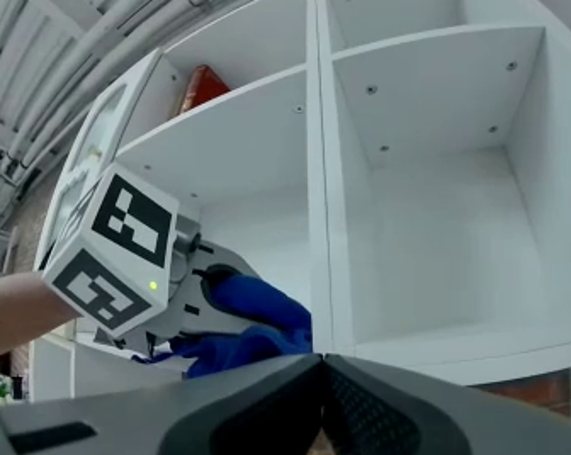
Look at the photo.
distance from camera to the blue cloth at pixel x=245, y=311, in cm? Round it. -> 22
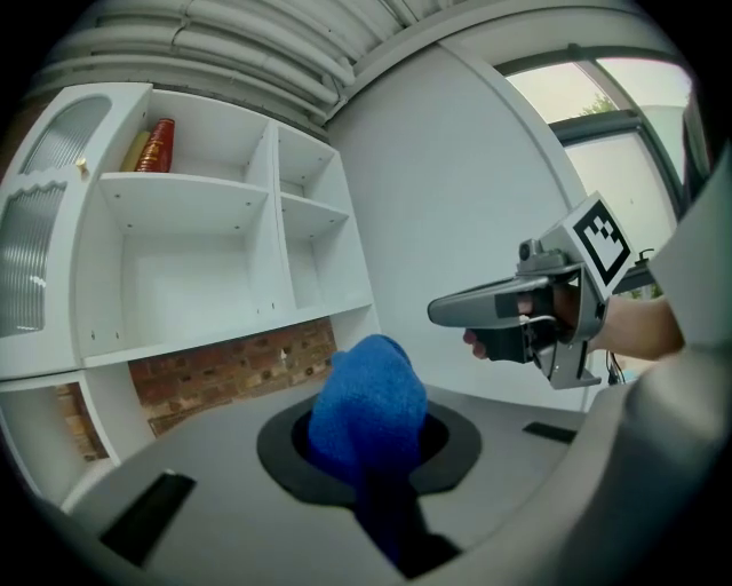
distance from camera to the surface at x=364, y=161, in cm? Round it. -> 88
